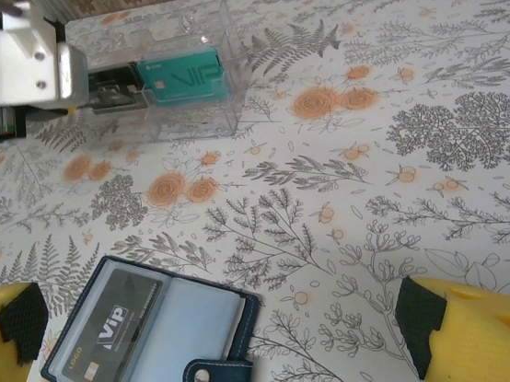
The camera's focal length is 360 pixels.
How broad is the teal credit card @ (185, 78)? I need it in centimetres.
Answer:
The width across the teal credit card @ (185, 78) works out to 5.4 cm.
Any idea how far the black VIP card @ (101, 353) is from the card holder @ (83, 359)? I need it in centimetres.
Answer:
The real-world distance between the black VIP card @ (101, 353) and the card holder @ (83, 359) is approximately 1.6 cm.
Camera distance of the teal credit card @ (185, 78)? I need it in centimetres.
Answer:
The estimated depth of the teal credit card @ (185, 78) from the camera is 37.9 cm.
